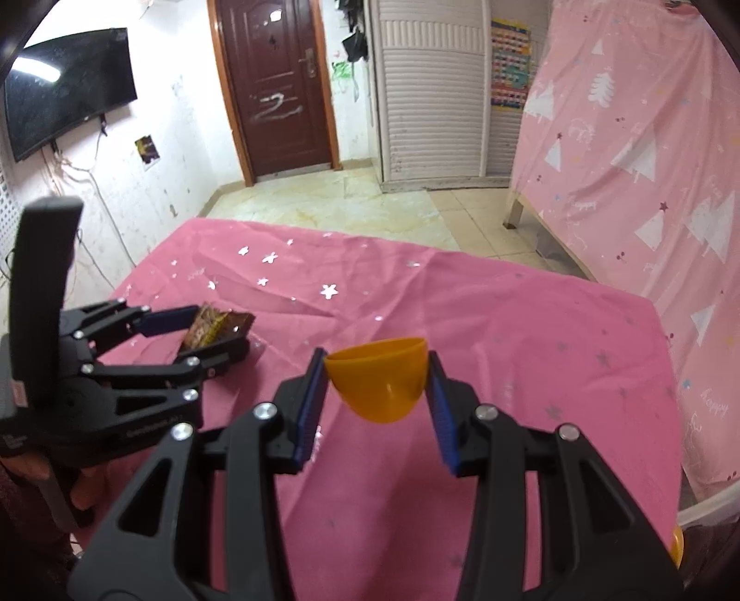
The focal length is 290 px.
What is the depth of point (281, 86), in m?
1.80
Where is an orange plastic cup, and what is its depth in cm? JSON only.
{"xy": [379, 378], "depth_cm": 10.0}
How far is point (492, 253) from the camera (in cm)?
140.2
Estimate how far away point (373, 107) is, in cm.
154.3
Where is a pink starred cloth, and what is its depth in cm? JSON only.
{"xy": [376, 518], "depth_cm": 10.6}
